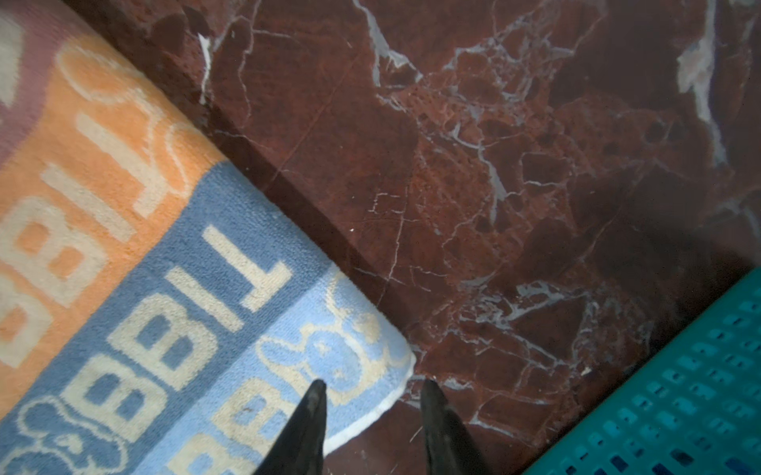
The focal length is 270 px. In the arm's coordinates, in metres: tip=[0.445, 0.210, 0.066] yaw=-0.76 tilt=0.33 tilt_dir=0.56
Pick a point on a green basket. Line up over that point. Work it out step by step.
Green basket: at (677, 422)
Where the gripper would land: (361, 338)
Gap right in the image: about 0.153 m
Gap up in the image: about -0.039 m
Image right, in the arm's axes = (cos(yaw), sin(yaw)) = (cos(-0.76), sin(-0.76)) = (0.725, -0.689)
Image up, in the arm's axes = (-sin(yaw), cos(yaw)) = (0.689, 0.725)
Move = gap right * image right + gap up * image up = 0.153 * (0.725, -0.689) + (-0.039) * (0.689, 0.725) = (0.084, -0.134) m
Target = tip + move = (0.445, 0.210) + (0.084, -0.134) = (0.529, 0.076) m
Length of the move = sqrt(0.084^2 + (-0.134)^2) = 0.158 m
Already lined up (within 0.02 m)? 0.158 >= 0.02, so no
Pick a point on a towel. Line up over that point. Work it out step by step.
Towel: at (178, 312)
Where the gripper would land: (361, 338)
Gap right in the image: about -0.090 m
Gap up in the image: about 0.011 m
Image right, in the arm's axes = (cos(yaw), sin(yaw)) = (cos(-0.76), sin(-0.76)) = (0.725, -0.689)
Image up, in the arm's axes = (-sin(yaw), cos(yaw)) = (0.689, 0.725)
Move = gap right * image right + gap up * image up = -0.090 * (0.725, -0.689) + 0.011 * (0.689, 0.725) = (-0.058, 0.070) m
Target = tip + move = (0.445, 0.210) + (-0.058, 0.070) = (0.387, 0.280) m
Length of the move = sqrt((-0.058)^2 + 0.070^2) = 0.091 m
Already lined up (within 0.02 m)? 0.091 >= 0.02, so no
